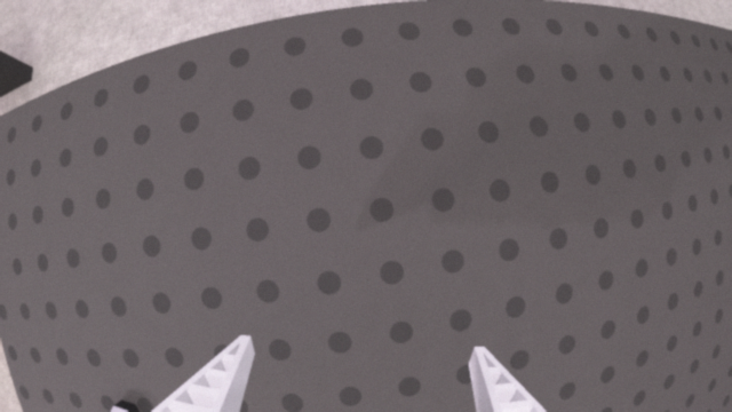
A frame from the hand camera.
Which one's closer to the fingers, pixel [65, 97] or pixel [112, 250]?
pixel [112, 250]

hmm, pixel [172, 140]... left of my hand or right?
left

How far ahead of the fingertips is pixel [172, 140], measured along the gripper's pointing direction, in inches?
approximately 3.3 inches

In the eye-in-hand camera, how far vertically is pixel [172, 140] from the gripper's approach line, in inches?
up: 2.4 inches

